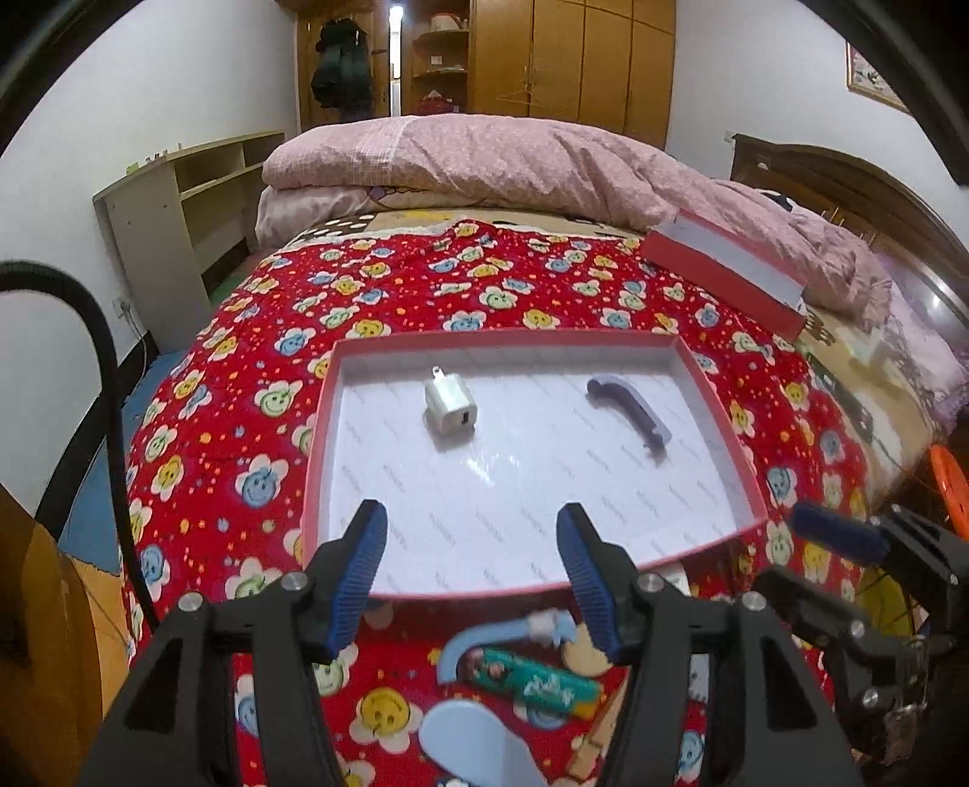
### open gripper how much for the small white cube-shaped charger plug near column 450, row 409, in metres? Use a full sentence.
The real width of the small white cube-shaped charger plug near column 450, row 409 is roughly 0.030 m.

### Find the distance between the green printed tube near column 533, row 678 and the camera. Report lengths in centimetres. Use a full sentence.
In this image, the depth of the green printed tube near column 533, row 678 is roughly 15.1 cm.

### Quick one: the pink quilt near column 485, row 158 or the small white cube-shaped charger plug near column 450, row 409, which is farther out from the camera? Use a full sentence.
Of the small white cube-shaped charger plug near column 450, row 409 and the pink quilt near column 485, row 158, the one farther from the camera is the pink quilt.

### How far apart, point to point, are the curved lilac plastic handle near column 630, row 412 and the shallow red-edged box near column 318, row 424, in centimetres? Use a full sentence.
Measured point to point, the curved lilac plastic handle near column 630, row 412 and the shallow red-edged box near column 318, row 424 are 21.8 cm apart.

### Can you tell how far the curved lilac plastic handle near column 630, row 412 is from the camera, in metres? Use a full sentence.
Relative to the camera, the curved lilac plastic handle near column 630, row 412 sits at a depth of 0.262 m.

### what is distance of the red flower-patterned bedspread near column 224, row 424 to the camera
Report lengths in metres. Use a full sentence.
The distance from the camera to the red flower-patterned bedspread near column 224, row 424 is 0.241 m.

